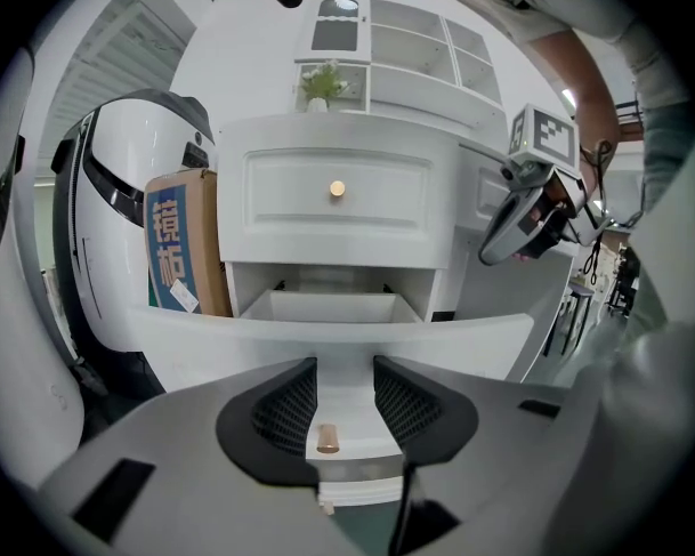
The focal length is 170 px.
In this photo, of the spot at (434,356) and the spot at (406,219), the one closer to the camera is the spot at (434,356).
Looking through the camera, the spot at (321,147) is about 211 mm away.
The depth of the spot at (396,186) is 234 mm.
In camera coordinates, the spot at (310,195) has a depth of 231 mm.
